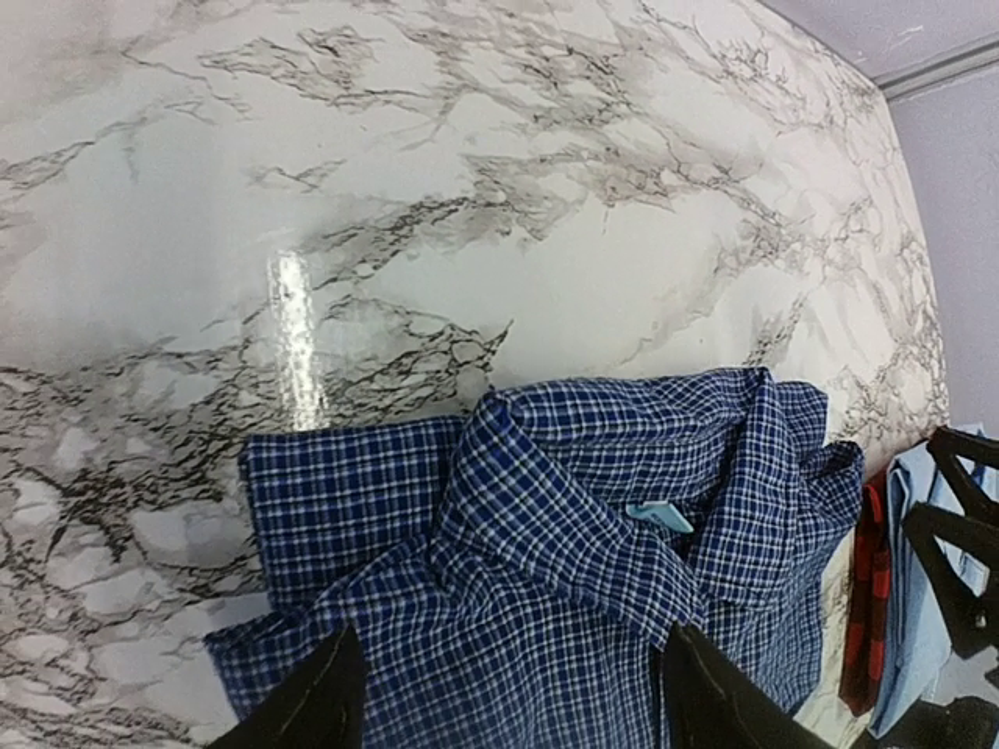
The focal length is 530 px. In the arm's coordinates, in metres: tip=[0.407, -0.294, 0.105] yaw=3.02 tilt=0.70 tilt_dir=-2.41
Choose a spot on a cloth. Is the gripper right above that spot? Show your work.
Cloth: at (508, 601)
Going straight down, the gripper lands at: (416, 582)
Error right in the image: about 0.032 m
Error up in the image: about -0.011 m
Image right, in the arm's axes = (cos(yaw), sin(yaw)) = (cos(3.02), sin(3.02)) = (-0.993, 0.121)
Image up, in the arm's axes = (-sin(yaw), cos(yaw)) = (-0.121, -0.993)
Move = error right * image right + error up * image up = 0.032 * (-0.993, 0.121) + (-0.011) * (-0.121, -0.993) = (-0.030, 0.015) m
New position = tip + move = (0.407, -0.294) + (-0.030, 0.015) = (0.377, -0.279) m
Length of the move = sqrt((-0.030)^2 + 0.015^2) = 0.034 m
Lined up (within 0.02 m)? 0.034 >= 0.02, so no
